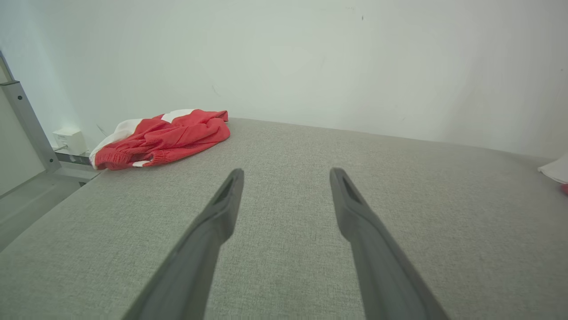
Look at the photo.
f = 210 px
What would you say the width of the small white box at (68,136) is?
9.1 cm.

